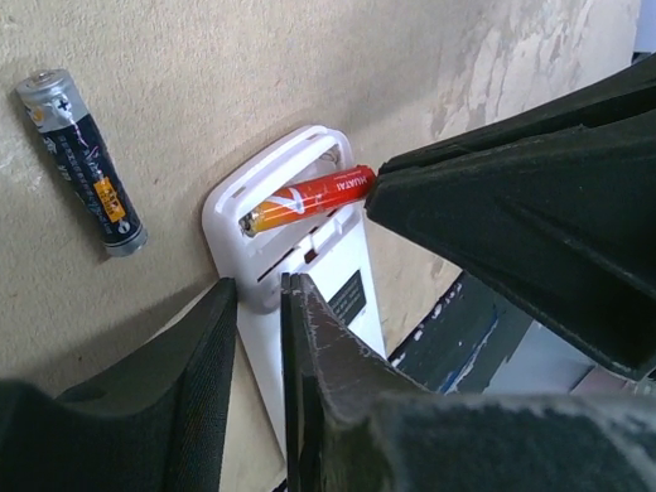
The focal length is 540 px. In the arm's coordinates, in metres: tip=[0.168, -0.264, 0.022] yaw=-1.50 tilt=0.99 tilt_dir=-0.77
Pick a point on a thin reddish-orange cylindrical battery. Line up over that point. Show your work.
Thin reddish-orange cylindrical battery: pixel (307, 198)
Where the gripper would land: (225, 267)
Offset right in the image ≈ 0.016 m
Offset up in the image ≈ 0.021 m
Image right, in the arm's axes = (cos(yaw), sin(yaw)) = (cos(-1.50), sin(-1.50)) = (0.071, -0.997)
Image up, in the arm's axes = (-sin(yaw), cos(yaw)) = (0.997, 0.071)
Move = offset right * image right + offset up * image up = 0.016 * (0.071, -0.997) + 0.021 * (0.997, 0.071) = (0.022, -0.014) m
New position = tip + move = (0.168, -0.264) + (0.022, -0.014) = (0.190, -0.278) m
Length of the move = sqrt(0.022^2 + (-0.014)^2) = 0.026 m
Lined up before the move (within 0.02 m)? 0.026 >= 0.02, so no
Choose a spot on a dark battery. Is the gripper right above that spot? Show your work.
Dark battery: pixel (47, 91)
Where the gripper would land: (225, 267)
Offset right in the image ≈ -0.053 m
Offset up in the image ≈ 0.054 m
Image right, in the arm's axes = (cos(yaw), sin(yaw)) = (cos(-1.50), sin(-1.50)) = (0.071, -0.997)
Image up, in the arm's axes = (-sin(yaw), cos(yaw)) = (0.997, 0.071)
Move = offset right * image right + offset up * image up = -0.053 * (0.071, -0.997) + 0.054 * (0.997, 0.071) = (0.050, 0.057) m
New position = tip + move = (0.168, -0.264) + (0.050, 0.057) = (0.218, -0.207) m
Length of the move = sqrt(0.050^2 + 0.057^2) = 0.076 m
Lined up (within 0.02 m)? 0.076 >= 0.02, so no
